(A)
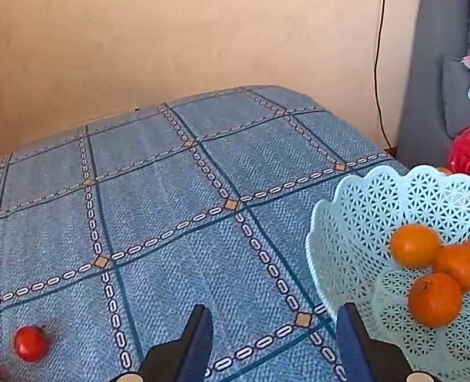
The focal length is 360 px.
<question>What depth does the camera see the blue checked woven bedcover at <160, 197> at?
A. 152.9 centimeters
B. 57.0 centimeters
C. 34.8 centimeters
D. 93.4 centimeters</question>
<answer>C.</answer>
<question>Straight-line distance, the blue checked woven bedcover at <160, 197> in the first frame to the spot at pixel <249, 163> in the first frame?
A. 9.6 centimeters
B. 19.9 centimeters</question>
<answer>A.</answer>
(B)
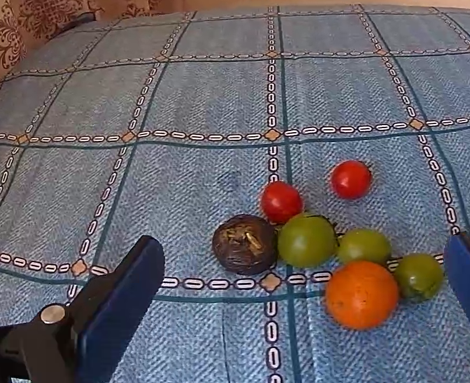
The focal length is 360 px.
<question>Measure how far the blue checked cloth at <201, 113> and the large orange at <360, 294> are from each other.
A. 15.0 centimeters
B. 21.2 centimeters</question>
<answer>B.</answer>
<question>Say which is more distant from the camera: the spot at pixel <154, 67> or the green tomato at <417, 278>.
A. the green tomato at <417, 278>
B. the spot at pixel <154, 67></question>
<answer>B.</answer>
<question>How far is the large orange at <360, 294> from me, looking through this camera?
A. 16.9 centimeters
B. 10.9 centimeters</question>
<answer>A.</answer>
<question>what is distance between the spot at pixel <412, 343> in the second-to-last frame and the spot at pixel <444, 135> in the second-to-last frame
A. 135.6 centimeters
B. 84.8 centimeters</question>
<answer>A.</answer>
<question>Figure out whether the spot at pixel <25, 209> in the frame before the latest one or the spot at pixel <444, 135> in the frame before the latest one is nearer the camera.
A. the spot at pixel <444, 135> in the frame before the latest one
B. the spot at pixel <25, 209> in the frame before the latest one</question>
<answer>B.</answer>
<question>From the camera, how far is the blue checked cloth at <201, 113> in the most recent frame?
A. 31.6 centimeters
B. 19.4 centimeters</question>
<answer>A.</answer>
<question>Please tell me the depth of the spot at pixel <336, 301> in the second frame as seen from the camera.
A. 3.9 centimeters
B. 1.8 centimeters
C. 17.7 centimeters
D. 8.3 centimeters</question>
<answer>C.</answer>
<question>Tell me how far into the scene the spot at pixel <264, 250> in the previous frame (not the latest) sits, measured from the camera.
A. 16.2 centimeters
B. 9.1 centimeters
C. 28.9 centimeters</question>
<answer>C.</answer>
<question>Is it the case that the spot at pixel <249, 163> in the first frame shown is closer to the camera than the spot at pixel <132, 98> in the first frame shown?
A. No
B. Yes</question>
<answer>B.</answer>
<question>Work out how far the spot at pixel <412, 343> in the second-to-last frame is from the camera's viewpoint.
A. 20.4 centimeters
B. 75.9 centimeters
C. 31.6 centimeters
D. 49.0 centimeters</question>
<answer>A.</answer>
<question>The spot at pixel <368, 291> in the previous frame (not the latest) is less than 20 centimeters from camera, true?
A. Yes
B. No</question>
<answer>B.</answer>
